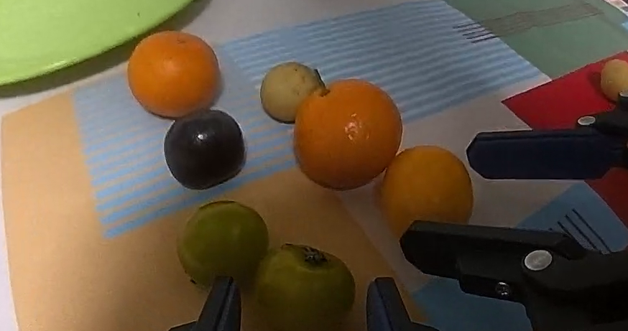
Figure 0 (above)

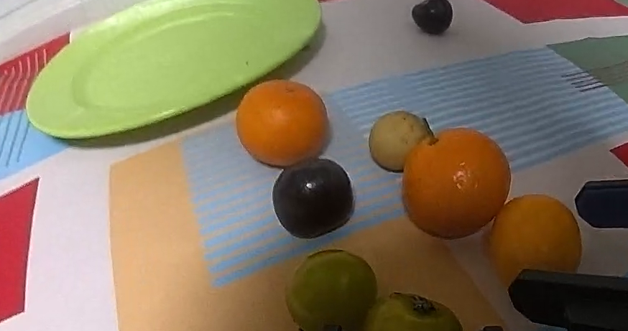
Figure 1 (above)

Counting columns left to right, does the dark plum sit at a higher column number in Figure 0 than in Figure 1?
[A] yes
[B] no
[B] no
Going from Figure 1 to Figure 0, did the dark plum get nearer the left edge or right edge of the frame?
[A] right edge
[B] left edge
[B] left edge
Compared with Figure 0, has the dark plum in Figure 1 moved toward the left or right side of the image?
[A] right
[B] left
[A] right
